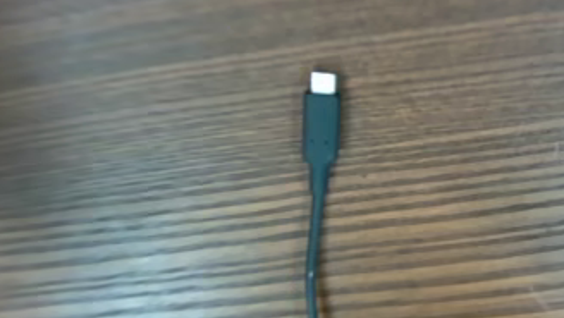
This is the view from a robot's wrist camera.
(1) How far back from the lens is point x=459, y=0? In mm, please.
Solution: 171 mm
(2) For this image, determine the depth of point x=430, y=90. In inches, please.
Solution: 7.1 in
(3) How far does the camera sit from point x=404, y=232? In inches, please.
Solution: 7.9 in
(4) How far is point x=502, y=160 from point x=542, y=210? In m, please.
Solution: 0.025 m
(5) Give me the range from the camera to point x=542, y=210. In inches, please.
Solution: 7.5 in
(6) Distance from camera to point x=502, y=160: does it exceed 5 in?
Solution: Yes
